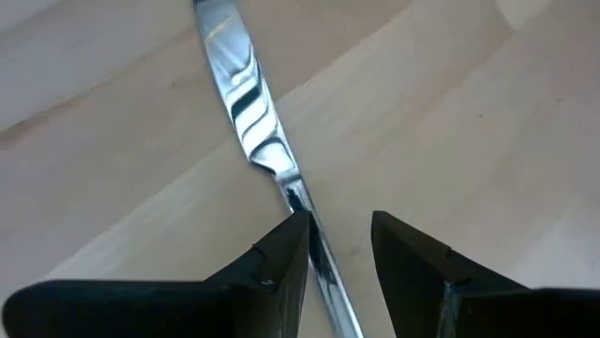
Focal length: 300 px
What depth does the camera see the knife at pixel (240, 83) at? Reply in plain English. Its depth is about 129 millimetres.
Are you pointing at the knife at pixel (240, 83) closely enough that the miss is under 30 millimetres? (Y/N) N
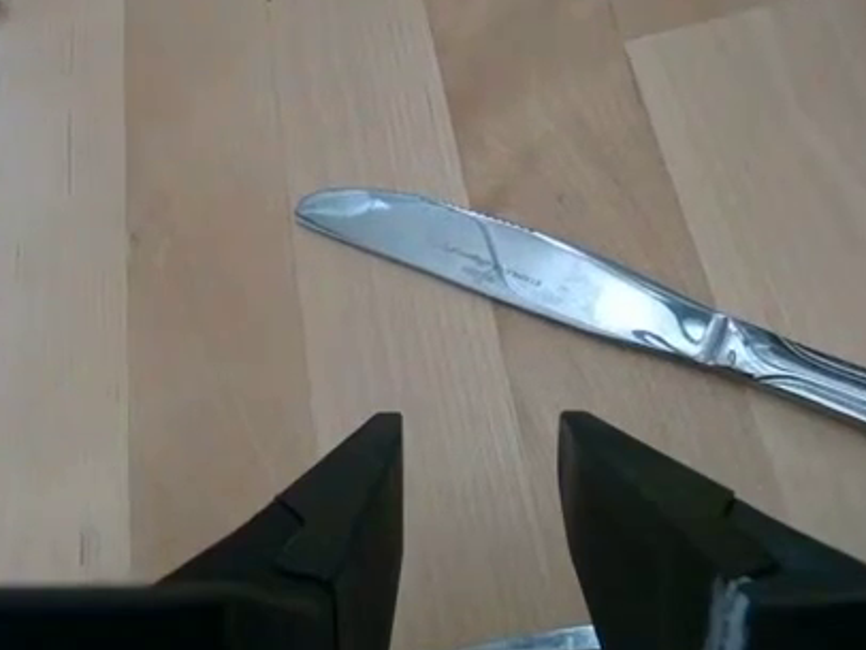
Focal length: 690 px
What depth does the camera see the fork at pixel (572, 640) at? Reply in plain English. Its depth is about 133 millimetres.
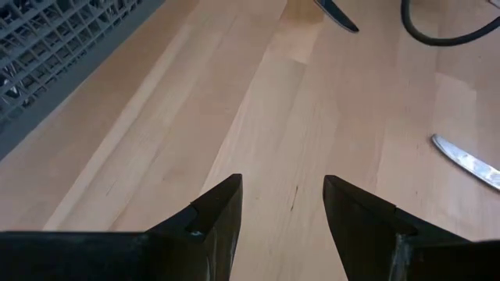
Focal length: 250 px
What depth does the camera see the blade at pixel (480, 168) at? Reply in plain English. Its depth is about 234 millimetres.
